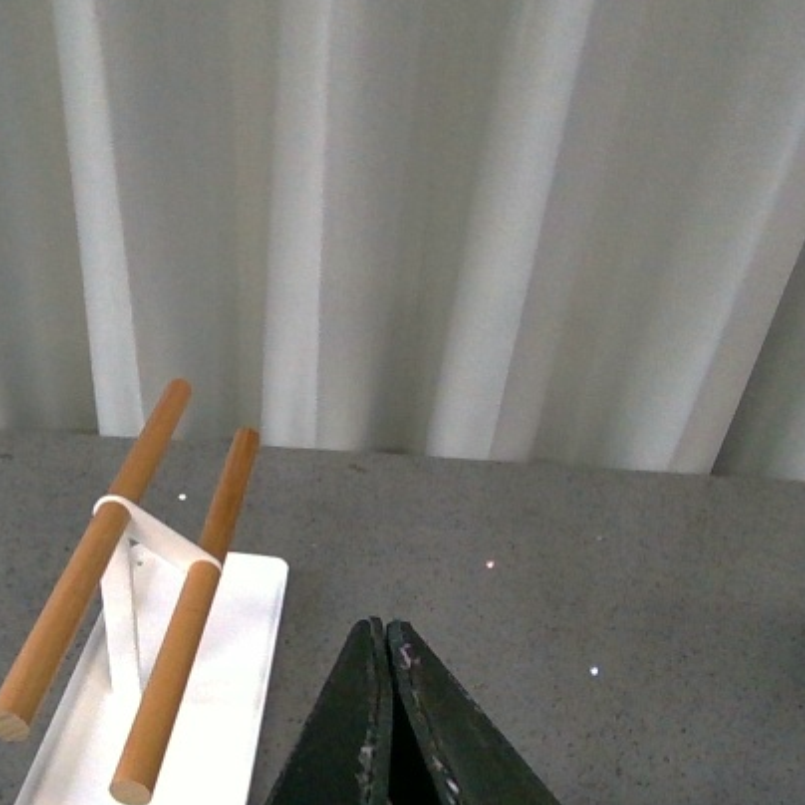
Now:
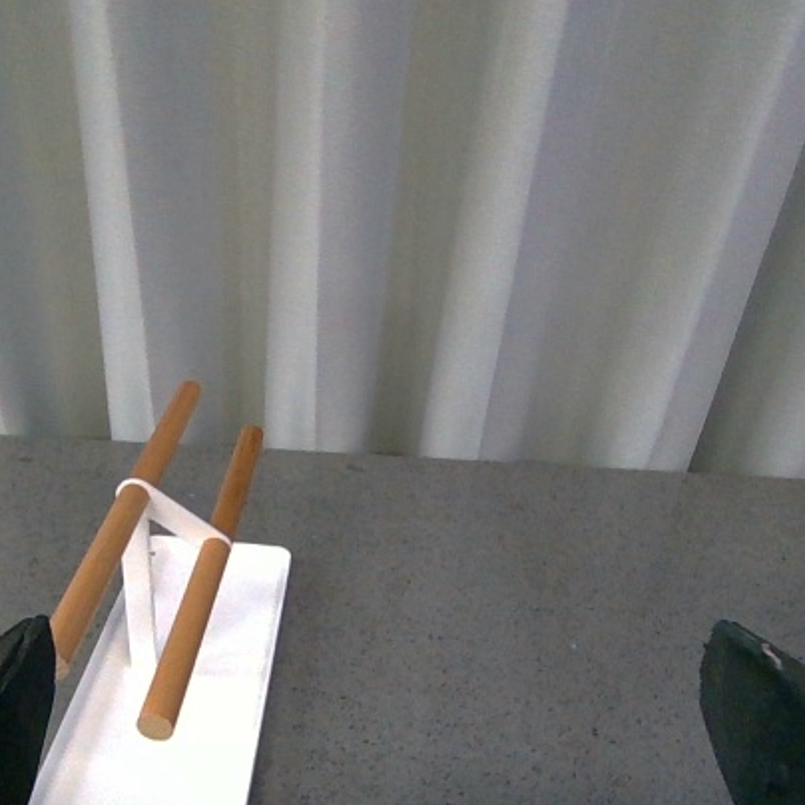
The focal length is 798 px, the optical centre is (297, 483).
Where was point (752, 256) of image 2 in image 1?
[791, 245]
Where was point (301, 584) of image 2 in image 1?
[299, 599]
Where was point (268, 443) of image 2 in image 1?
[265, 441]
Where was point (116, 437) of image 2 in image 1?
[103, 432]
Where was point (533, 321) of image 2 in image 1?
[551, 314]
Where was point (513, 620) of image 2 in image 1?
[528, 641]
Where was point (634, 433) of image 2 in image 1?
[656, 432]
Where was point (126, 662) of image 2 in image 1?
[107, 688]
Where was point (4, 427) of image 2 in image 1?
out of view
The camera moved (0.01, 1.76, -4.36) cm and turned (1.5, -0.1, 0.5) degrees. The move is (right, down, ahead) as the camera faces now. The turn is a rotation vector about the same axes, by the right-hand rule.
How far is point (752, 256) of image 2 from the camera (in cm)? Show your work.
Match in image 1: (791, 245)
Lens distortion: small
With the camera's turn undone = (791, 245) rotated by (-1.5, 0.1, -0.5) degrees = (787, 263)
Disparity in x = 787 - 752 = 35 px
Pixels from centre = 787 - 297 = 490 px
Depth = (focal length · move right - pixels from centre · move ahead) / disparity = (798 · 0.01 - 490 · (-4.36)) / 35 = (7.98 - (-2136.4)) / 35 = 2144.38 / 35 = 61.3 cm
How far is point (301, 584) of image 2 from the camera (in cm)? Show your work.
Match in image 1: (299, 599)
Lens distortion: small
With the camera's turn undone = (299, 599) rotated by (-1.5, 0.1, -0.5) degrees = (302, 620)
Disparity in y = 620 - 584 = 36 px
Pixels from centre = 620 - 483 = 137 px
Depth = (focal length · move down - pixels from centre · move ahead) / disparity = (798 · 1.76 - 137 · (-4.36)) / 36 = (1404.48 - (-597.32)) / 36 = 2001.8 / 36 = 55.6 cm
